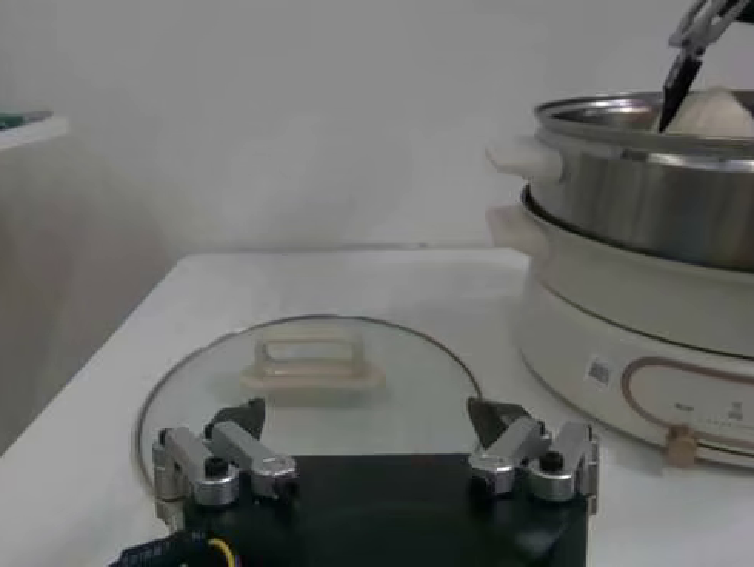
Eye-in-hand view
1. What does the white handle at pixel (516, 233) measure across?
~3 centimetres
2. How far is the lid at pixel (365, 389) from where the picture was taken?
~44 centimetres
